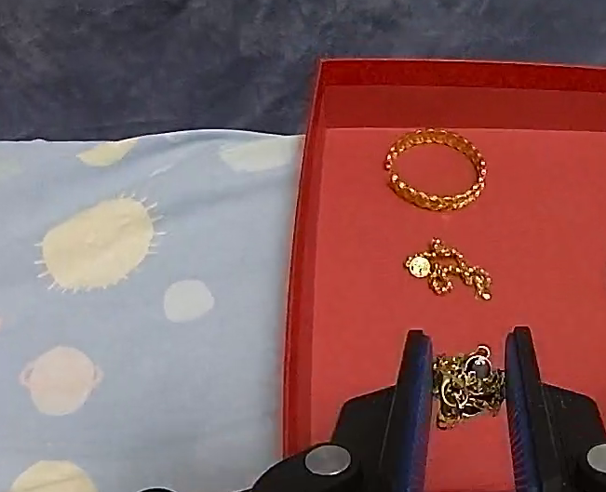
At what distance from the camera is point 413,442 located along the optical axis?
88 mm

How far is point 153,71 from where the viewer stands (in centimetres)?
77.0

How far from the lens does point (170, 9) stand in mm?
712

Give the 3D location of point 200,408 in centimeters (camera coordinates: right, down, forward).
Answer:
(-4.6, 6.8, 23.6)

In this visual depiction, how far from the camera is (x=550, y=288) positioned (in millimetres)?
260

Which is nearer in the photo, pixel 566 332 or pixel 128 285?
pixel 566 332

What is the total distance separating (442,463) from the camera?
8.37 inches

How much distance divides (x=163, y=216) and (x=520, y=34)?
0.55m

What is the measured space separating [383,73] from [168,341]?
7.41 inches

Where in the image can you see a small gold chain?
(450, 269)

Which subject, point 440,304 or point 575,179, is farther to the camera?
point 575,179

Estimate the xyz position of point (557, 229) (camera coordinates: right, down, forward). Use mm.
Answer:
(134, -8, 284)

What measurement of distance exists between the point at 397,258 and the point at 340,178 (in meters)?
0.06

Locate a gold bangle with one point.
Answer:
(438, 162)

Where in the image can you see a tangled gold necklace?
(468, 388)

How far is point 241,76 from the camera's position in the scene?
751mm

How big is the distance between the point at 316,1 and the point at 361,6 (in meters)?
0.06

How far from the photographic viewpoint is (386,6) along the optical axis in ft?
2.20

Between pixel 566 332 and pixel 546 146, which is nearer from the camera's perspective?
pixel 566 332

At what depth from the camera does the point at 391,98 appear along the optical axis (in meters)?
0.33
